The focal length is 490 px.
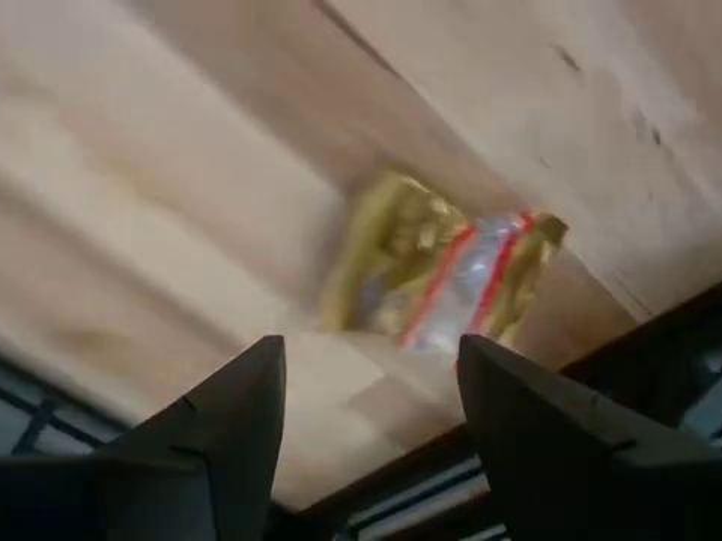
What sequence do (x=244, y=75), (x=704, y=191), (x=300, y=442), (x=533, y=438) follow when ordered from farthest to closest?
1. (x=300, y=442)
2. (x=704, y=191)
3. (x=244, y=75)
4. (x=533, y=438)

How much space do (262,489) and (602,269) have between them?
0.17m

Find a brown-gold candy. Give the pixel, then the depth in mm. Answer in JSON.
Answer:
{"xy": [445, 271], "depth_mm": 194}

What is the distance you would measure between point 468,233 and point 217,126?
0.10m

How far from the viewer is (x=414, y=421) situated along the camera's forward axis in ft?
0.84

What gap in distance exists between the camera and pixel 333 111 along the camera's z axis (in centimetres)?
16.4

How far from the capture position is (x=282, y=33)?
0.15 m

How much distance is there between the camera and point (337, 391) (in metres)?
0.25

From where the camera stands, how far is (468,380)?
3.90 inches

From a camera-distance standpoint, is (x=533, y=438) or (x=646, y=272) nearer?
(x=533, y=438)

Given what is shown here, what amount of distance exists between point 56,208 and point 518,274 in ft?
0.61

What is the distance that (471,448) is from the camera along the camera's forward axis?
0.838 ft

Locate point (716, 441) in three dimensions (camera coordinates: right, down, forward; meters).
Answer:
(0.162, 0.078, 0.230)

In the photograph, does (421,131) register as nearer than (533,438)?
No

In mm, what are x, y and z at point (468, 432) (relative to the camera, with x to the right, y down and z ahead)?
(56, 84, 256)

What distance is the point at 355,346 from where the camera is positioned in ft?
0.75

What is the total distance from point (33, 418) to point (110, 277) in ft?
0.38

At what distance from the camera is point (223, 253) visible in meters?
0.20
